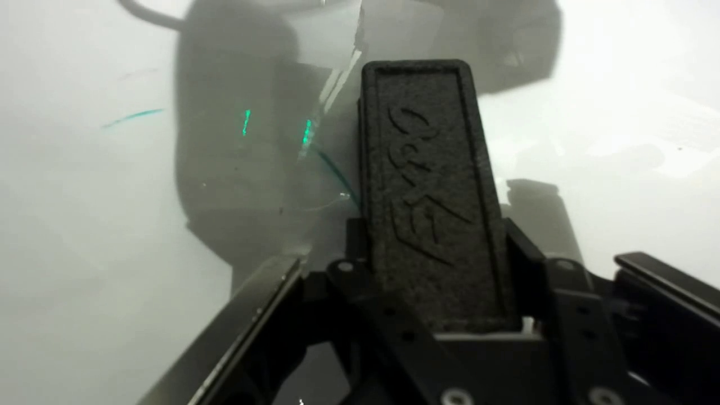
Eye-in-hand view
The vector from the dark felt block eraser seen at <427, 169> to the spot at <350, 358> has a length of 7.6 cm.
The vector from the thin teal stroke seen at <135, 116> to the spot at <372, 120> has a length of 12.3 cm.
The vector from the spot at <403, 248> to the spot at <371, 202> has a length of 2.0 cm.
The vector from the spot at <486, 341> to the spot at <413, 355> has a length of 2.4 cm.
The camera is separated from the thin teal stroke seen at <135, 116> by 20.4 cm.
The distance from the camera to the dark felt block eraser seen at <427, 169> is 15.5 cm.
